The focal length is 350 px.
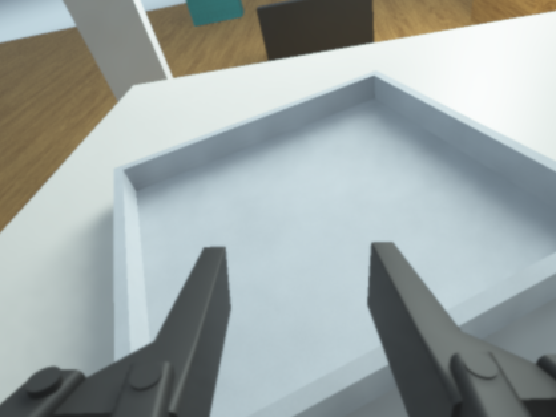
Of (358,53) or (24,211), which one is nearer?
(24,211)

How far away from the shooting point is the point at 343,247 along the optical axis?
0.573ft

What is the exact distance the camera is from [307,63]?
0.364 metres

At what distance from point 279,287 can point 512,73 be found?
0.821ft

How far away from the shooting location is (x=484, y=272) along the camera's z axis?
149 mm

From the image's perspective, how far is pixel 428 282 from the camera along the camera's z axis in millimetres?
152

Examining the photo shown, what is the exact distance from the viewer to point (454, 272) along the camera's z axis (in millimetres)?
152

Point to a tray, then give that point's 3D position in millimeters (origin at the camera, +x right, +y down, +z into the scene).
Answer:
(318, 231), at (22, 12, 186)

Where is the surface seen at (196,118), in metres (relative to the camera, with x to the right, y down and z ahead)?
(-0.075, -0.083, 0.322)

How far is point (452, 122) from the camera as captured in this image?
8.02 inches

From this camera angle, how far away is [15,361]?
0.173m

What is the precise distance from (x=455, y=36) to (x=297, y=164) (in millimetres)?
239

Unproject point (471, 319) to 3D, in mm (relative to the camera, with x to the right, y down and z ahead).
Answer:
(64, 37, 118)

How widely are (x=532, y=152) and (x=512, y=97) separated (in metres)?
0.100

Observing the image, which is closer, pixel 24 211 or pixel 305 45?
pixel 24 211

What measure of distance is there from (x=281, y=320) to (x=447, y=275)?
0.074 metres

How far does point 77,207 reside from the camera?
0.839 feet
